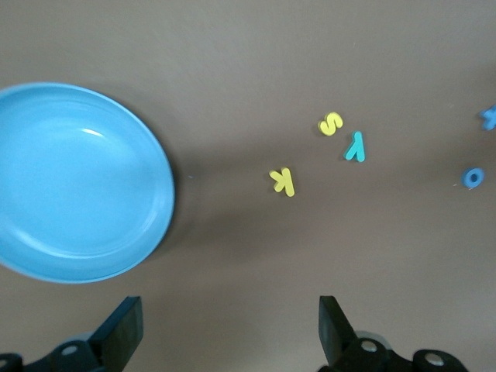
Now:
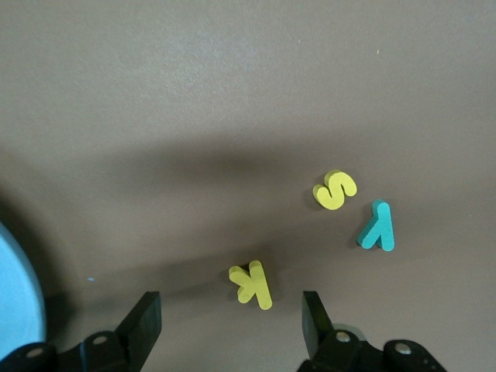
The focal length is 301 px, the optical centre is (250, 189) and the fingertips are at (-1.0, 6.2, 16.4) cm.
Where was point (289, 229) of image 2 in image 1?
[304, 147]
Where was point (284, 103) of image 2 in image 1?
[303, 73]
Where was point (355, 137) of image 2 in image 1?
[342, 92]
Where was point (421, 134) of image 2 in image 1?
[379, 91]
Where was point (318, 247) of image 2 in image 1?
[321, 159]
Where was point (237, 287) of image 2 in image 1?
[274, 182]
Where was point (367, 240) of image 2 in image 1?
[349, 155]
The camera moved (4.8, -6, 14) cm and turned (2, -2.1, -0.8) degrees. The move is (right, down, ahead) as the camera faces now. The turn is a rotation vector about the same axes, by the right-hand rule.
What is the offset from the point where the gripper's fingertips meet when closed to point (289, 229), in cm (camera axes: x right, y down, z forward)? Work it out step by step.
Same point in image 1: (304, 147)
Lens distortion: small
Without the rotation = (304, 147) rotated by (-2, 2.1, 0.8) degrees = (316, 158)
Disparity in y = 158 - 229 = -71 px
Pixels from centre = 158 - 189 = -31 px
Depth = (focal length × move down - pixels from centre × move ahead) / disparity = (301 × (-6) - (-31) × 14) / (-71) = (-1806 - (-434)) / (-71) = -1372 / (-71) = 19.3 cm
Right of the camera = (x - centre x) × depth / focal length = (289 - 250) × 19.3 / 301 = 2.5 cm
Down from the camera = (y - centre y) × depth / focal length = (229 - 189) × 19.3 / 301 = 2.6 cm
Offset = (right, down, depth) - fingertips = (2.5, 2.6, 19.3) - (-1.0, 6.2, 16.4) = (3.5, -3.6, 2.9) cm
Between the fingers? no
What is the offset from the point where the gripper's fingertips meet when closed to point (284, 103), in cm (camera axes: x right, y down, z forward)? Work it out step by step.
Same point in image 1: (303, 73)
Lens distortion: small
Without the rotation = (303, 73) rotated by (-2, 2.1, 0.8) degrees = (315, 85)
Disparity in x = 315 - 284 = 31 px
Pixels from centre = 315 - 250 = 65 px
Depth = (focal length × move right - pixels from centre × move ahead) / disparity = (301 × 4.8 - 65 × 14) / 31 = (1444.8 - 910) / 31 = 534.8 / 31 = 17.3 cm
Right of the camera = (x - centre x) × depth / focal length = (284 - 250) × 17.3 / 301 = 2.0 cm
Down from the camera = (y - centre y) × depth / focal length = (103 - 189) × 17.3 / 301 = -4.9 cm
Offset = (right, down, depth) - fingertips = (2.0, -4.9, 17.3) - (-1.0, 6.2, 16.4) = (3.0, -11.1, 0.9) cm
Between the fingers? no
